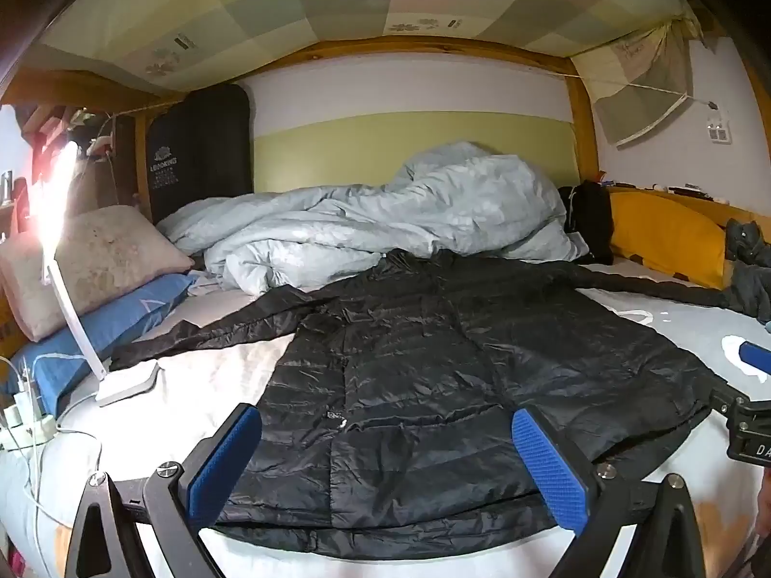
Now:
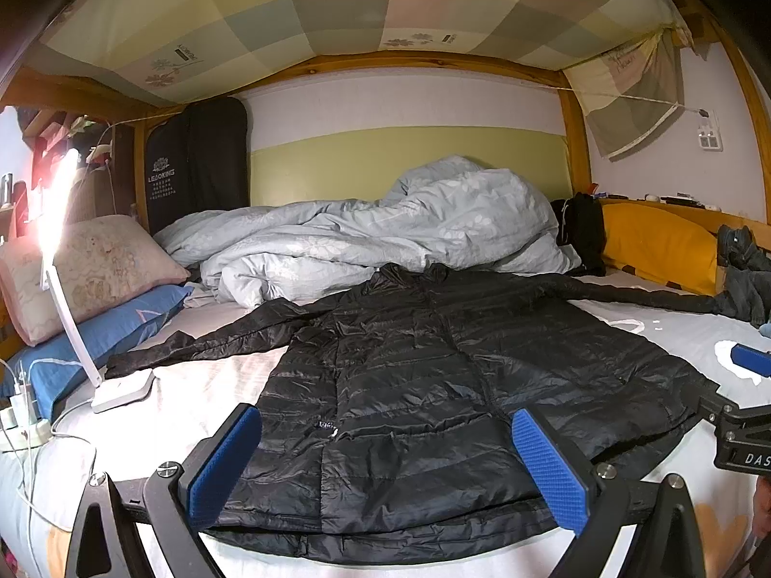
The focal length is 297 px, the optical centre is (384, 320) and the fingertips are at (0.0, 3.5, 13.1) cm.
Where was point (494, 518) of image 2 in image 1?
[505, 512]
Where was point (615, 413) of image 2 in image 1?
[625, 406]
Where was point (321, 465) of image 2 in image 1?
[330, 458]
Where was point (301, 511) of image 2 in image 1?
[310, 505]
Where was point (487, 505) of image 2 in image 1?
[498, 499]
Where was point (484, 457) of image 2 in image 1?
[496, 450]
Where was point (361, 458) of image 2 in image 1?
[371, 451]
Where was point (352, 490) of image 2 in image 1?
[362, 483]
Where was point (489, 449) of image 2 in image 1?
[500, 442]
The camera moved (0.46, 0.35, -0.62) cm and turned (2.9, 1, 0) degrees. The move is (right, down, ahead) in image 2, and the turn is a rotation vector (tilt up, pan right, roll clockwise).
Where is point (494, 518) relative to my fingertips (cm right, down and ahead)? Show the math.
Match in image 1: (505, 512)
Lens distortion: noticeable, but triangulation still works here
Corrected for the turn = (505, 512) rotated by (-2.9, -1, 0) degrees = (503, 533)
Parallax in y = 533 - 518 = 15 px
Pixels from centre = 533 - 320 = 213 px
Depth = (focal length * move down - pixels from centre * move ahead) / parallax = (297 * 0.35 - 213 * (-0.62)) / 15 = (103.95 - (-132.06)) / 15 = 236.01 / 15 = 15.7 cm
Right of the camera ≈ 7.4 cm
Down from the camera ≈ 13.3 cm
From the fingertips = (right, down, depth) - fingertips = (7.4, 13.3, 15.7) - (0.0, 3.5, 13.1) = (7.4, 9.8, 2.6) cm
Would closing now pinch that exact spot? no
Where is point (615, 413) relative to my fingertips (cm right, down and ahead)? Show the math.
Match in image 1: (625, 406)
Lens distortion: too large to triangulate
Depth ≈ 19.1 cm
Right of the camera ≈ 20.1 cm
Down from the camera ≈ 8.1 cm
From the fingertips = (right, down, depth) - fingertips = (20.1, 8.1, 19.1) - (0.0, 3.5, 13.1) = (20.1, 4.6, 6.0) cm
Would closing now pinch that exact spot? no
